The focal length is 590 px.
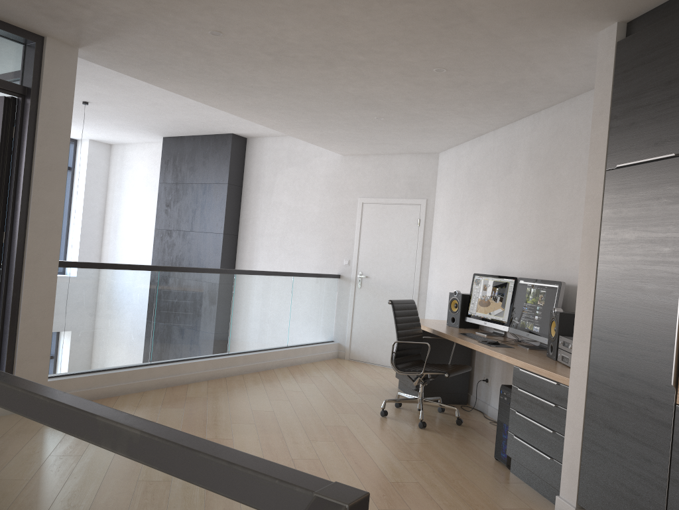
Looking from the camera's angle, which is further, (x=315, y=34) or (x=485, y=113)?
(x=485, y=113)

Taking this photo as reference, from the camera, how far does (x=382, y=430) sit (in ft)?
15.1

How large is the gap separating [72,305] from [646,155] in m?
4.10

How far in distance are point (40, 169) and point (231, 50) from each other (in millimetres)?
1619

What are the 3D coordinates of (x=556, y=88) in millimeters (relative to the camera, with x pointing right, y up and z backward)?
(1606, 1229, -4350)

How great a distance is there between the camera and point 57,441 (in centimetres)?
108

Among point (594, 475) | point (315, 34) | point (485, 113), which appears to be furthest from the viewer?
point (485, 113)

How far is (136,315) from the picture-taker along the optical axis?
16.9 feet

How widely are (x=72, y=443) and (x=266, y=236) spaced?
757 centimetres

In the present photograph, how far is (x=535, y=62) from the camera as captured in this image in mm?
3862

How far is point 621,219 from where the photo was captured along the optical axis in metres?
2.99

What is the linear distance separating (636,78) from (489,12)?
830mm

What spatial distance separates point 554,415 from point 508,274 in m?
2.03

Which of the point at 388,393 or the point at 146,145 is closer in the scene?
the point at 388,393

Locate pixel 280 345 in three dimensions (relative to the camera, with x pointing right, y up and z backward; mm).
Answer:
(-696, -1061, -6892)

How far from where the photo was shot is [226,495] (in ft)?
2.70

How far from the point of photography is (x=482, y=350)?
4.34 meters

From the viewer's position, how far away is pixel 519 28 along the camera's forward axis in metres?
3.35

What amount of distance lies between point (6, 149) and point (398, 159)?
4549 mm

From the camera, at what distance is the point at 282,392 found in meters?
5.55

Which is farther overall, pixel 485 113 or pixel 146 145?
pixel 146 145

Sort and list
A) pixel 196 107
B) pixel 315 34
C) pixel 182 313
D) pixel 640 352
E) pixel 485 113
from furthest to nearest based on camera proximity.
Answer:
pixel 196 107
pixel 182 313
pixel 485 113
pixel 315 34
pixel 640 352

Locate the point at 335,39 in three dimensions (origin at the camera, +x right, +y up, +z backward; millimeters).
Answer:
(-28, 1380, -3771)
